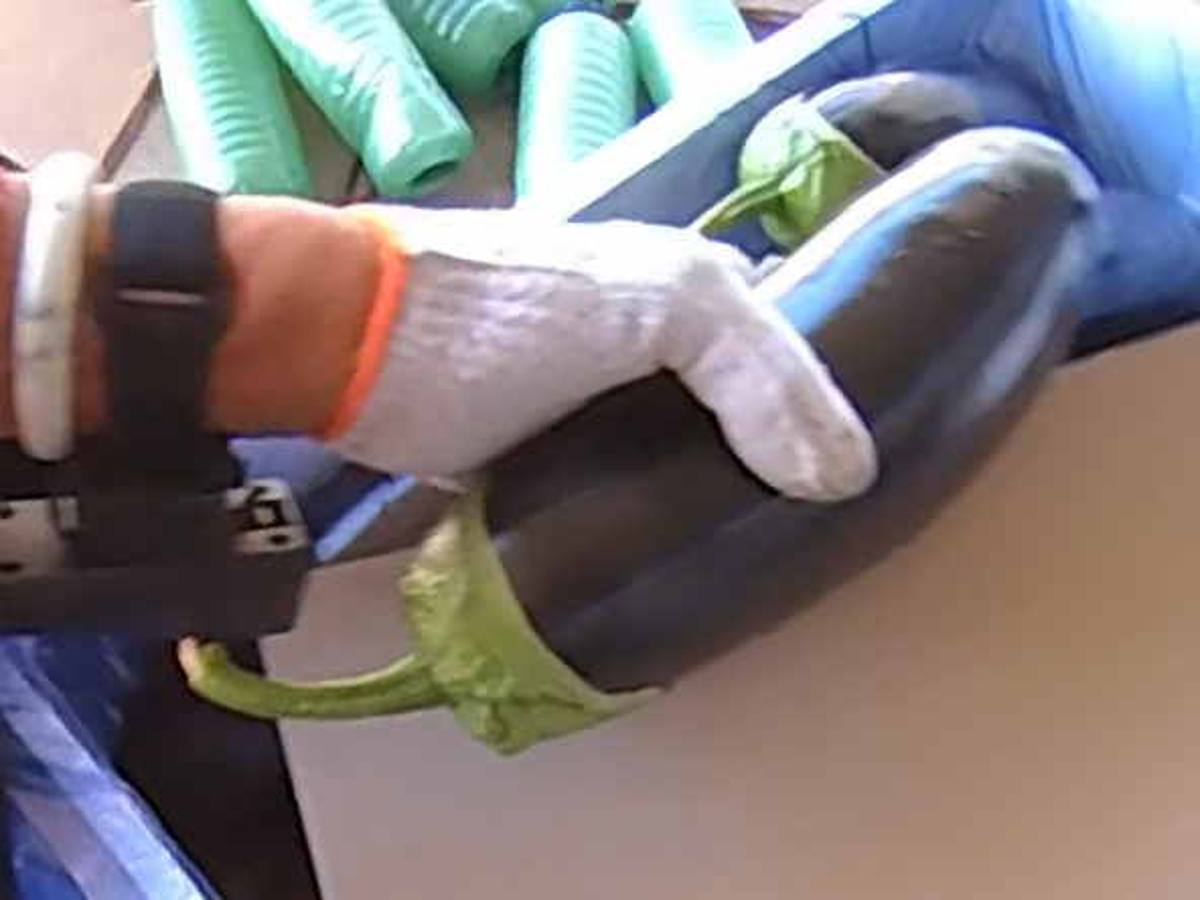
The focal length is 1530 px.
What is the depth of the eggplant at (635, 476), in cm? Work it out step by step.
Edges: (254, 717), (1088, 169)
True size: about 24.7 cm
Size in the image = sqrt((1088 - 254)^2 + (717 - 169)^2) = 998 px
Distance from the camera = focal length * true size / size in the image = 1530 * 24.7 / 998 = 37.9 cm
